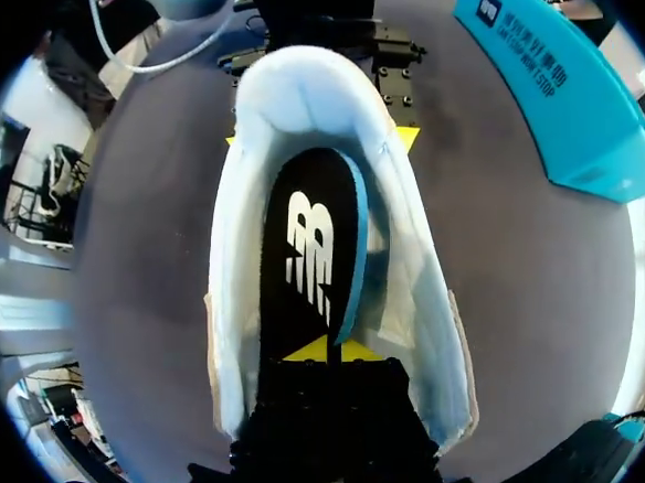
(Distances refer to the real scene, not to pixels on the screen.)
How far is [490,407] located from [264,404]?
0.642ft

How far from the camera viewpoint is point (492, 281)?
14.3cm

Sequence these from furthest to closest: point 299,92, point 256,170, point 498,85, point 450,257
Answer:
point 498,85 > point 450,257 > point 256,170 > point 299,92

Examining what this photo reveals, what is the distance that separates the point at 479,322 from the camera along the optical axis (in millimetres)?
139

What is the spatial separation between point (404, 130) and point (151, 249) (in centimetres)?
22.5

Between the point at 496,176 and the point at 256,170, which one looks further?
the point at 496,176

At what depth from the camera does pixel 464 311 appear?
0.466 feet

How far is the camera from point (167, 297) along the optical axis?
0.166 metres

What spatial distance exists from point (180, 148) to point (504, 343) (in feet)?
1.146

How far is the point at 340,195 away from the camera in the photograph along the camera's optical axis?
0.088 metres

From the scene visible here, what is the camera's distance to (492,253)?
147 mm

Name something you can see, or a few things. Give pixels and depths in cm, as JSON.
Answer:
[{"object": "insole", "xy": [305, 246], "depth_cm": 10.3}]

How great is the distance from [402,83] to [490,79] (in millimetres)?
203

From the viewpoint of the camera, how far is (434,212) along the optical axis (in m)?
0.157

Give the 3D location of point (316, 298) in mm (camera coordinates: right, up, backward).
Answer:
(-3, -26, -105)

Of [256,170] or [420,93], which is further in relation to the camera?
[420,93]

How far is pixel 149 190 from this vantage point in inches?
7.44

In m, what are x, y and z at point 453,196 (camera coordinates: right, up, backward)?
(0.101, 0.036, -0.158)
